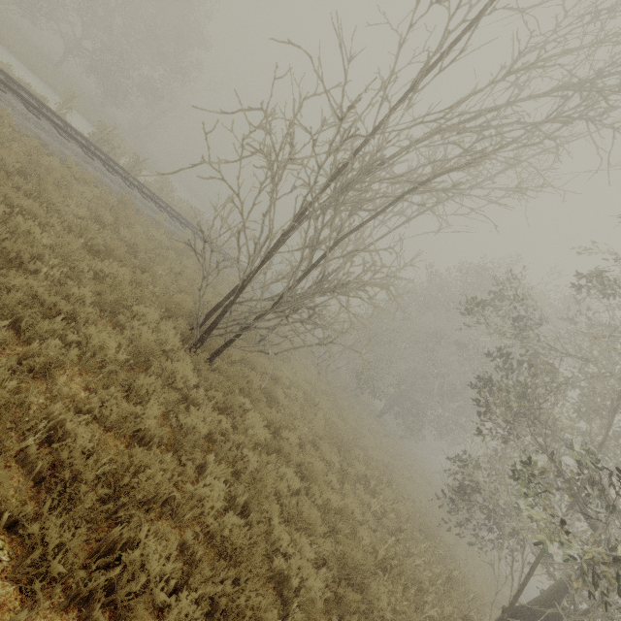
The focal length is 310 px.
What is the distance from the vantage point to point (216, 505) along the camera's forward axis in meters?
4.09

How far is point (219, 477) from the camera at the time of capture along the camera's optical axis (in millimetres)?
4945

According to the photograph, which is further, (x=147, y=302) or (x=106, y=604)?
(x=147, y=302)

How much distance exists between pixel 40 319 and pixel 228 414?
13.6 feet

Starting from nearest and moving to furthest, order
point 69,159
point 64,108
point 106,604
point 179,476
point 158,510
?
point 106,604 < point 158,510 < point 179,476 < point 69,159 < point 64,108

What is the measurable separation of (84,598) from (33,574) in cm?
47

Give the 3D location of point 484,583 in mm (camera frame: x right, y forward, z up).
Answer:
(7380, 13156, -11573)

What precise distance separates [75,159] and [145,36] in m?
26.4

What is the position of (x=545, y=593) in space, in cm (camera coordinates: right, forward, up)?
(609, 803, -732)

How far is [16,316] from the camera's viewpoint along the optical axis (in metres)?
4.18

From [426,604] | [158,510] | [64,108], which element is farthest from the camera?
[64,108]

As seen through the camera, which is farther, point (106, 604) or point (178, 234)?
point (178, 234)

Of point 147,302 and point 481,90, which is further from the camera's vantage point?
point 147,302

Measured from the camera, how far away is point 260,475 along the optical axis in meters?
5.49

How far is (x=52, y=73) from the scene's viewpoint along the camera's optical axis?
22219 mm

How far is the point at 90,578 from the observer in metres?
2.71

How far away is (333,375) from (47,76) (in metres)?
29.5

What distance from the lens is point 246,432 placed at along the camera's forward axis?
681 centimetres

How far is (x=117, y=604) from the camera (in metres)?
2.80

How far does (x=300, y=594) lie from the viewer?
14.4 ft
